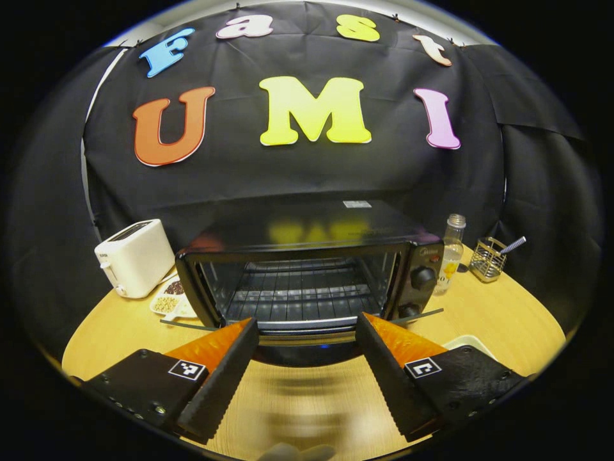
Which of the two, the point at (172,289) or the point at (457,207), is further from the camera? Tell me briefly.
The point at (457,207) sits farther back.
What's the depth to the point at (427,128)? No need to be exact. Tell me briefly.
About 53 cm.
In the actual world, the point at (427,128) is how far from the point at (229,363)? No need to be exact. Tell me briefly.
Best guess: 80 cm.
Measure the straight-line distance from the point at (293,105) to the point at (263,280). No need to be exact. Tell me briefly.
About 55 cm.
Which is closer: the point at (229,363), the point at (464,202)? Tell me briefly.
The point at (229,363) is closest.
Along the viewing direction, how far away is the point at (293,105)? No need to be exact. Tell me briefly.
Roughly 51 cm from the viewpoint.
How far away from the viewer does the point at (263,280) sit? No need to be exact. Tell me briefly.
About 37 cm from the camera.
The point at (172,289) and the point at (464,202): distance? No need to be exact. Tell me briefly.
About 99 cm, straight-line.
